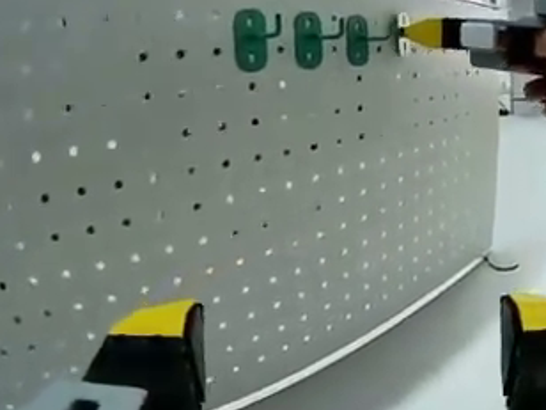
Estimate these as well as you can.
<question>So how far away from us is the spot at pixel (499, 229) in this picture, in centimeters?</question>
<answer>58.3 cm</answer>
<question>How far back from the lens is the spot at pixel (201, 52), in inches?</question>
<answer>9.2 in</answer>
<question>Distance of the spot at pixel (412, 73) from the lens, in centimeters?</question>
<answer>33.4 cm</answer>
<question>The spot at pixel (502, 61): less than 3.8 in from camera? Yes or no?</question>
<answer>no</answer>
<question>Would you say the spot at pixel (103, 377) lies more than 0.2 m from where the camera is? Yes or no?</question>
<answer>no</answer>
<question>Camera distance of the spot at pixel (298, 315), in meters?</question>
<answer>0.337 m</answer>
